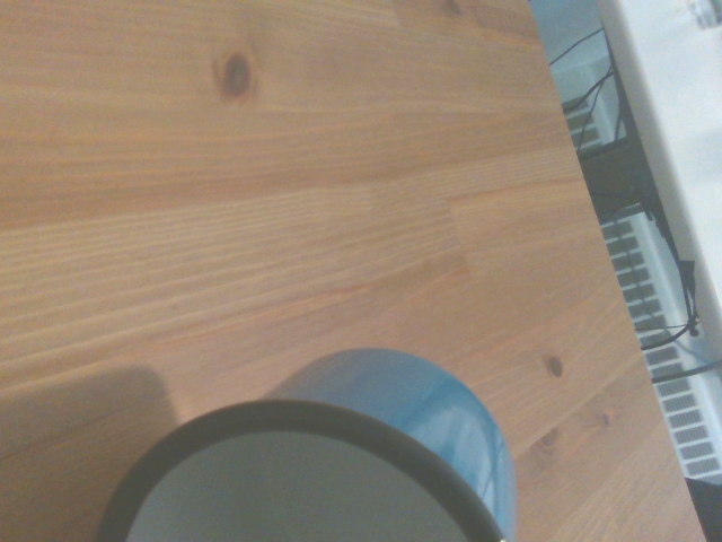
point x=241, y=185 camera distance	255 millimeters
point x=73, y=247/point x=584, y=192 closer to camera	Point x=73, y=247
sensor-to-point x=531, y=191 distance	432 millimeters
